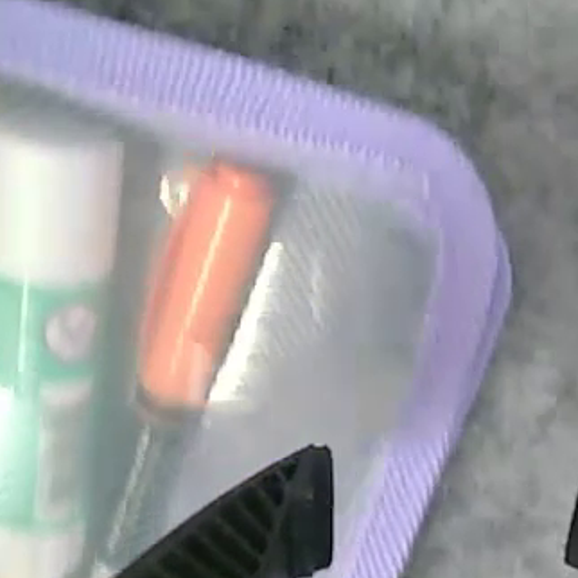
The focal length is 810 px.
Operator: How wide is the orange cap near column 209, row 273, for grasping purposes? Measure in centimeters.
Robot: 1.7 centimeters
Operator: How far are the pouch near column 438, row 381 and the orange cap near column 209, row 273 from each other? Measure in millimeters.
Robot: 48 millimeters
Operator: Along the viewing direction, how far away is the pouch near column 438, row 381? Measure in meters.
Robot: 0.158 meters
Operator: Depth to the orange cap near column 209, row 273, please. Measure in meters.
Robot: 0.147 meters
